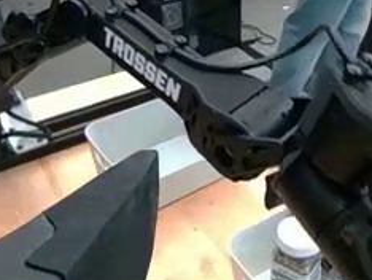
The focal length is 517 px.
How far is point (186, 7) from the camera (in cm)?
259.3
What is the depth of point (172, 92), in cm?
41.8
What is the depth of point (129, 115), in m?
0.77
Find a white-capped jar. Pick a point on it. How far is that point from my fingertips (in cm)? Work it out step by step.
Where the fingertips would meet: pixel (272, 168), depth: about 10.9 cm
White-capped jar: pixel (295, 271), depth: about 50.8 cm
Forward = object depth - fingertip depth = 50.8 - 10.9 = 39.9 cm
Right of the fingertips: about 6.1 cm
Down from the fingertips: about 16.9 cm
Total distance = sqrt(forward^2 + right^2 + down^2) = sqrt(39.9^2 + 6.1^2 + 16.9^2) = 43.8 cm
